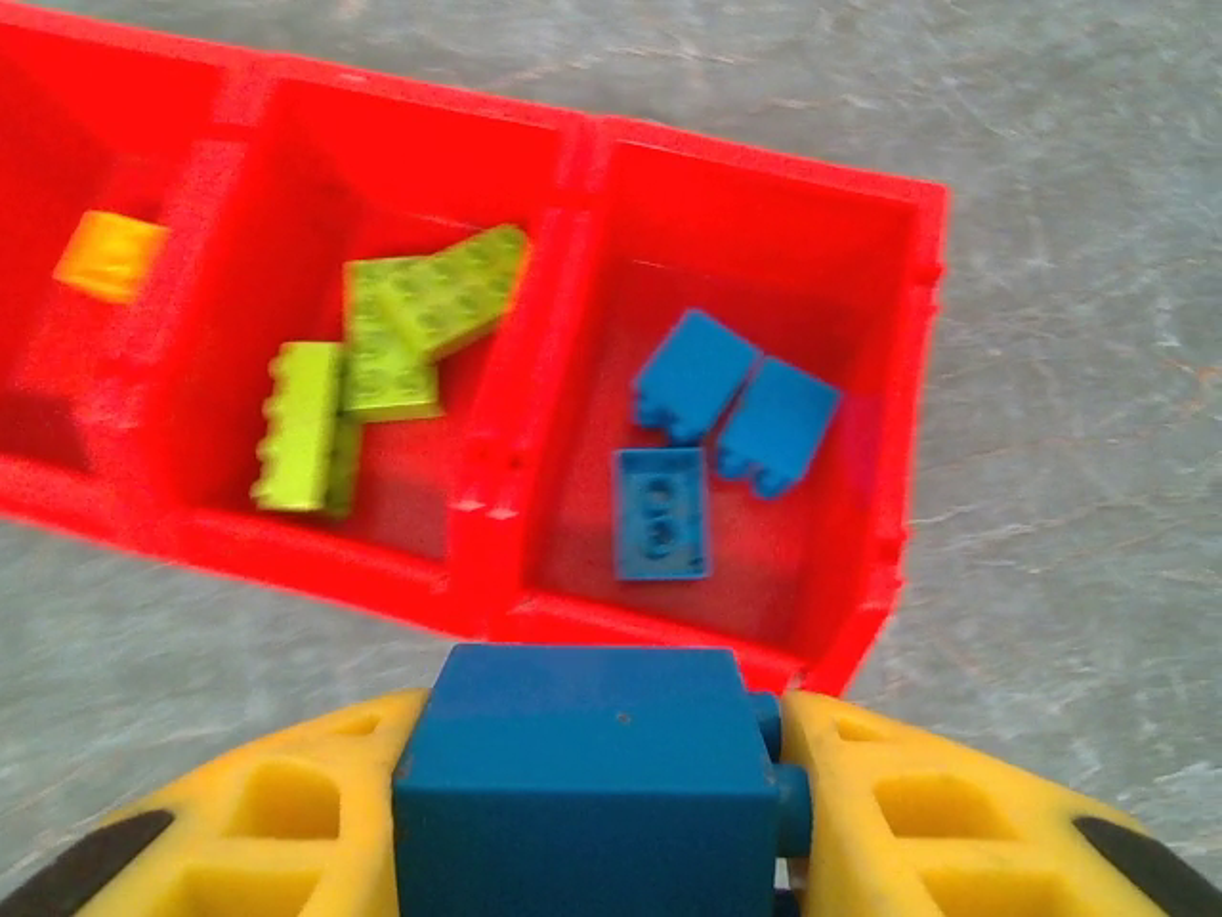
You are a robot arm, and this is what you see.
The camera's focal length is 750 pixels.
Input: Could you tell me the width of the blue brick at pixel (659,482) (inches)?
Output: 1.3
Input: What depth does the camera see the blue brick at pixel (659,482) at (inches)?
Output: 10.9
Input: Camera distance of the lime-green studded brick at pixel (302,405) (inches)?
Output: 10.8
